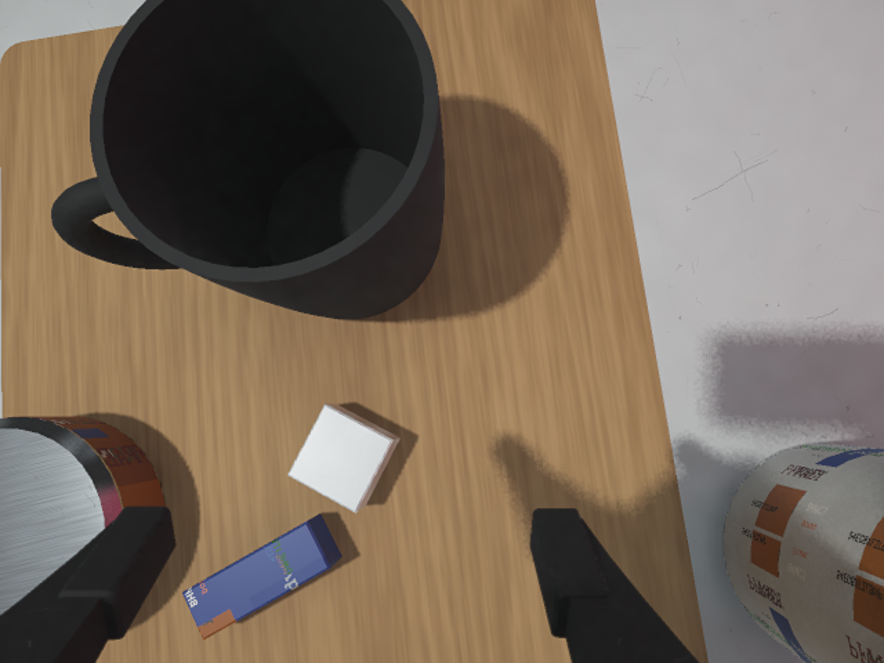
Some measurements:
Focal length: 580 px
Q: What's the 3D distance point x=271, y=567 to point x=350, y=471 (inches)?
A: 1.7
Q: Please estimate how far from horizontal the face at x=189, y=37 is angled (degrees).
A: 89
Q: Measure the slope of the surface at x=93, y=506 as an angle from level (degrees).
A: 1
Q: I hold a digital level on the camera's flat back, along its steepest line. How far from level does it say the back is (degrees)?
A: 9
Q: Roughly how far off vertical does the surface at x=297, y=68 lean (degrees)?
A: 4
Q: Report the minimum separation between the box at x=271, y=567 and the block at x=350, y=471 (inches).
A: 0.4
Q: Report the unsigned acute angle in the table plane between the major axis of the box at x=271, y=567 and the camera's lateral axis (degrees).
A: 29
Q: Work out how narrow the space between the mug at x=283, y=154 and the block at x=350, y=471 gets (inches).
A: 1.2
